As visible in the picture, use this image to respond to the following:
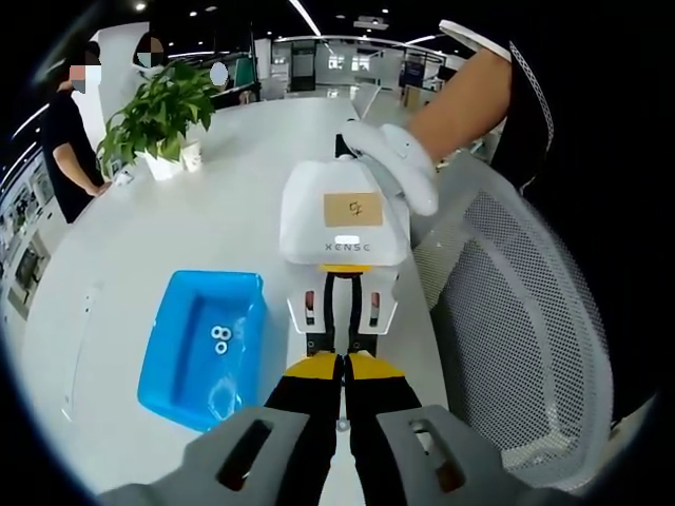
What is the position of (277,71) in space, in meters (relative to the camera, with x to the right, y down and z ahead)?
(-1.511, -4.359, 3.777)

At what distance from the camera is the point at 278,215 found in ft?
1.210

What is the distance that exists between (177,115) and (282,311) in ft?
1.841

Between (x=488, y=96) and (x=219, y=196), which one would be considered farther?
(x=219, y=196)

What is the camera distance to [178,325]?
205 millimetres

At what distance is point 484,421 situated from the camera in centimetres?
15.0

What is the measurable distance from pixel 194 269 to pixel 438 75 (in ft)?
16.886

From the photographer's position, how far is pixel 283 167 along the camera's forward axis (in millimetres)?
495

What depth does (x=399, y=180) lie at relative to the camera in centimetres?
9.9

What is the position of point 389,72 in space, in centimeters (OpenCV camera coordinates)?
(116.4, -445.3, 397.8)

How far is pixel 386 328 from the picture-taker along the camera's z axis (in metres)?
0.164

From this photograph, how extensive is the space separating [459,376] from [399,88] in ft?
20.090

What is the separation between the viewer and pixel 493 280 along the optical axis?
22.1cm

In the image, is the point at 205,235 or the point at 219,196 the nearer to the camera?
the point at 205,235

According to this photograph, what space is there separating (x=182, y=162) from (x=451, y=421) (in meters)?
0.738

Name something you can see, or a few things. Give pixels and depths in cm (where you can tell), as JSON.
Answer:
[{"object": "container", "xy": [194, 363], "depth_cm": 19.2}, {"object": "mesh office chair", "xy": [527, 315]}]

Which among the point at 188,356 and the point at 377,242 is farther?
the point at 188,356

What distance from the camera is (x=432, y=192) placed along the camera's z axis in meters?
0.098
